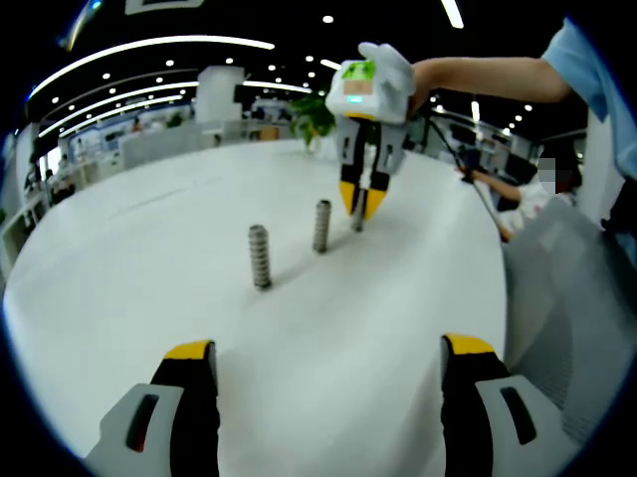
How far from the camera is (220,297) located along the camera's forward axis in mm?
160

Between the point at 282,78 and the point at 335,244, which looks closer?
the point at 335,244

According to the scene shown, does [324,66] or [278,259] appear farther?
[324,66]

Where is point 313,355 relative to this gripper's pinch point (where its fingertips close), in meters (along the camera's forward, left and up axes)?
(0.014, 0.012, -0.017)

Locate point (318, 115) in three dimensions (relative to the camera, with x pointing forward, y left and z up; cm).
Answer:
(59.6, 2.3, 41.5)

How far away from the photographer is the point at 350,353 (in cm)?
13.2

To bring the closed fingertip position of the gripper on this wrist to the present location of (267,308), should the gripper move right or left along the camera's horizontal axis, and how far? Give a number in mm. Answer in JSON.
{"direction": "left", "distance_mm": 50}

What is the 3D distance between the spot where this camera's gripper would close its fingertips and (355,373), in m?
0.032

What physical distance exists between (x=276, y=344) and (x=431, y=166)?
119.0 cm

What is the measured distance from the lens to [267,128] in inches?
129.54

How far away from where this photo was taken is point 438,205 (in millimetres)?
432

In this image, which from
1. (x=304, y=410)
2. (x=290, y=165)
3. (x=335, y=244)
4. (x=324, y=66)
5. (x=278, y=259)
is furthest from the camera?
(x=324, y=66)

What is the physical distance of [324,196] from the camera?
382 mm

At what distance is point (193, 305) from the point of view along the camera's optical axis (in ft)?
0.481

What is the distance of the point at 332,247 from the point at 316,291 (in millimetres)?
73

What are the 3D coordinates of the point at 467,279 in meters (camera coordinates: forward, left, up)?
(0.211, -0.171, -0.044)

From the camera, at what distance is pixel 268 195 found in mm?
364

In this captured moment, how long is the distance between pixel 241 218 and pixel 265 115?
5.496m

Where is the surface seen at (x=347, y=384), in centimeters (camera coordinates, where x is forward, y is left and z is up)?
(11.2, -1.4, -8.9)

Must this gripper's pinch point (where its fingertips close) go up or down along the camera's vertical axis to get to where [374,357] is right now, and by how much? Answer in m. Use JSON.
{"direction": "down", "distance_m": 0.021}

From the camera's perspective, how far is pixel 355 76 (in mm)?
134

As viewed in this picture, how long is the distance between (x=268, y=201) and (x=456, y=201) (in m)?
0.481

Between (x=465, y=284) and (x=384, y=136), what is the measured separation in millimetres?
189

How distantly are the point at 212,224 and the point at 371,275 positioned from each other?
217 mm

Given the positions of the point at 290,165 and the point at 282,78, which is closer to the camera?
the point at 290,165

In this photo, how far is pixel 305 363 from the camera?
12.3cm

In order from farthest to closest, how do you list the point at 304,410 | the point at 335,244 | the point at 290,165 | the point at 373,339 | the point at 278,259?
the point at 290,165 > the point at 335,244 > the point at 278,259 > the point at 373,339 > the point at 304,410
